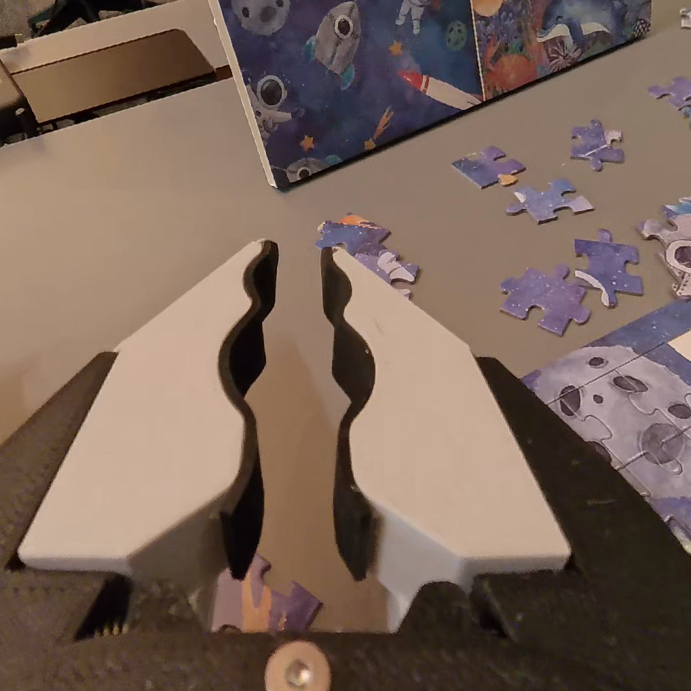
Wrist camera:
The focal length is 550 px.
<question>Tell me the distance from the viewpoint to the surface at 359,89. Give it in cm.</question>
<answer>30.1 cm</answer>
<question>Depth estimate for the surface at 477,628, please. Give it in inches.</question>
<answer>2.6 in</answer>
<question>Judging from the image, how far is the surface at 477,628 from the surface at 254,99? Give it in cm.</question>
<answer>27.1 cm</answer>
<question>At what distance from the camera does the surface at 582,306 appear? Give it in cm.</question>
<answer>24.6 cm</answer>
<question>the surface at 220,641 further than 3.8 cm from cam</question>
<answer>yes</answer>
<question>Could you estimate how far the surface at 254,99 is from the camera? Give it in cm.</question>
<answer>27.4 cm</answer>
